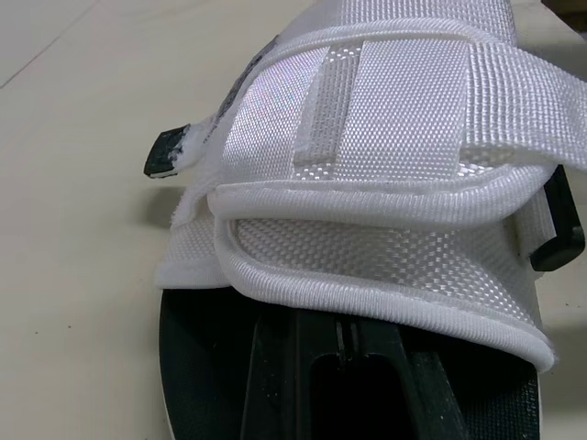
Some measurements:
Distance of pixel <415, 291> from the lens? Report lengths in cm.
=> 6.2 centimeters from the camera.
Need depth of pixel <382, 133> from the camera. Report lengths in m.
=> The depth is 0.066 meters.
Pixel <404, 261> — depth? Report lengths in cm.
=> Around 6.4 centimeters.
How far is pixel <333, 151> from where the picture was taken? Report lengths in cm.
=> The camera is 6.7 centimeters from pixel <333, 151>.
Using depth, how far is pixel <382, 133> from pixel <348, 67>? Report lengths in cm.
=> Straight line: 1.9 centimeters.
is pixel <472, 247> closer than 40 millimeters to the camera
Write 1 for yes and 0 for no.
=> 0
